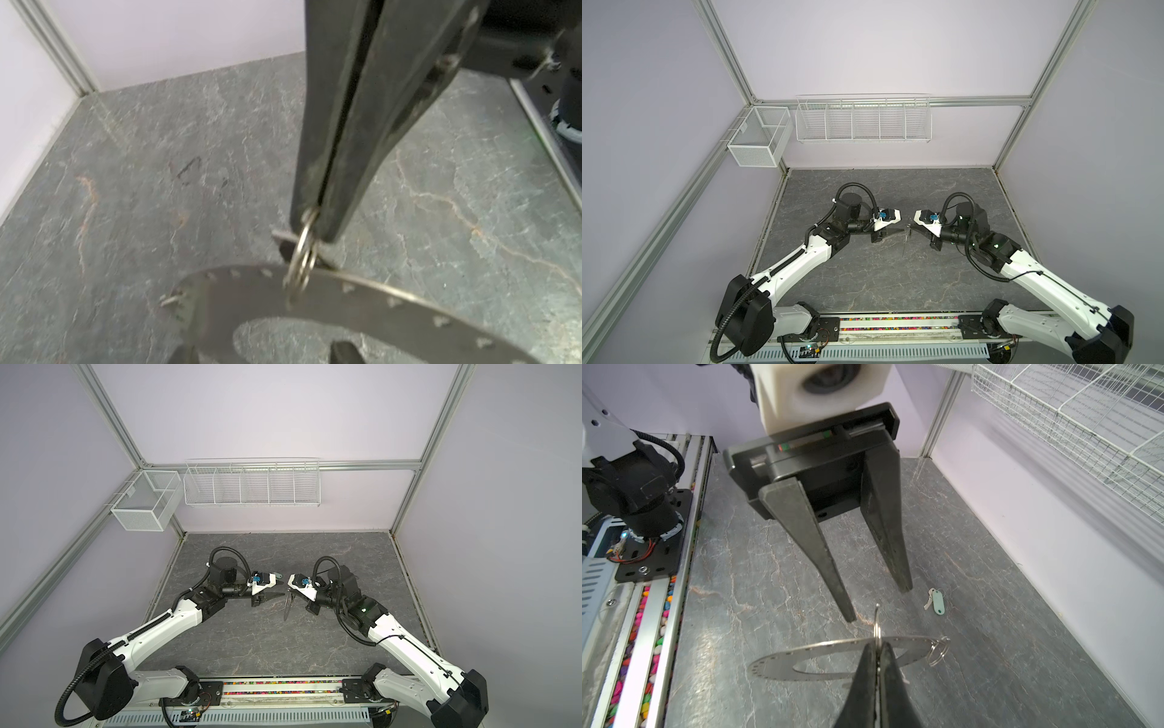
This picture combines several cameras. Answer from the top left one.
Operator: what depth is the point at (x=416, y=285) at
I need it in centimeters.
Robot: 36.3 cm
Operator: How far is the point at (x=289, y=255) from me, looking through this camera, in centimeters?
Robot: 10.6 cm
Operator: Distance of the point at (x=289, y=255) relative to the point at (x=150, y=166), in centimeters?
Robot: 49.0 cm
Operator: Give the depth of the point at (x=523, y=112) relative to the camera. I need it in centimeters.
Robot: 46.0 cm
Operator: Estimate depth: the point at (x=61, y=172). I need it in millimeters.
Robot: 590 mm
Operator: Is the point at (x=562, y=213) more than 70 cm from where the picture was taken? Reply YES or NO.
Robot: NO
